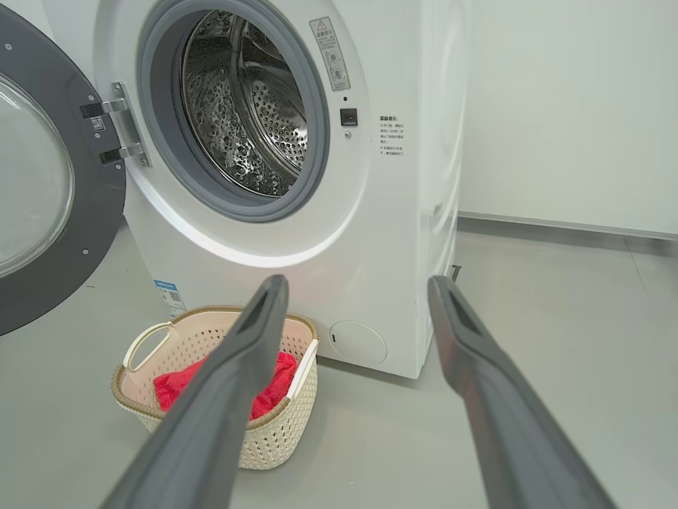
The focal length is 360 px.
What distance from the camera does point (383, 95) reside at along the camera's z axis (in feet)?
1.40

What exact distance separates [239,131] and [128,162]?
20.8 cm

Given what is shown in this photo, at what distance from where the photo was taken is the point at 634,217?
933 millimetres

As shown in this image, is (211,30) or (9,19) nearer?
(9,19)

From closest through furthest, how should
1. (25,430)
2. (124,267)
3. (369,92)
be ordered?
1. (369,92)
2. (25,430)
3. (124,267)

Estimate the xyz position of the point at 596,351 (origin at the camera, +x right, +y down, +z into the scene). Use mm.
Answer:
(520, 195, 691)

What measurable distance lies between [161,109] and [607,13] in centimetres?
93.6

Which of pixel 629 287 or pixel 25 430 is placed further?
pixel 629 287

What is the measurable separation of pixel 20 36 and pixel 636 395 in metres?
1.11

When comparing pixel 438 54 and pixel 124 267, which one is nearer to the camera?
pixel 438 54

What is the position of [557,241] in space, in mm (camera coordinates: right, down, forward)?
(672, -41, 1090)

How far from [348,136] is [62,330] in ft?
3.08

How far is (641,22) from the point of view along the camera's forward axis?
2.460 ft

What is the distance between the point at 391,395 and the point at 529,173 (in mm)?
735

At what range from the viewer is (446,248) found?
0.81 metres

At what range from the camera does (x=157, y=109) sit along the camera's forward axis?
23.56 inches

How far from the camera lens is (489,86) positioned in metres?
0.93

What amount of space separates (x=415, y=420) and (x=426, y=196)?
381 millimetres

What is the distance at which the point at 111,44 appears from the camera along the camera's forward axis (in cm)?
56.0

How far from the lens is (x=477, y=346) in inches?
3.25

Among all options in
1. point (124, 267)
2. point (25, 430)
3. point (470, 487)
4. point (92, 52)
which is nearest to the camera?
point (470, 487)

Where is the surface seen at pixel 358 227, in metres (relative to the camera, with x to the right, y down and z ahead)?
(0.026, -0.040, 0.520)

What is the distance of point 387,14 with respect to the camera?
1.284 feet
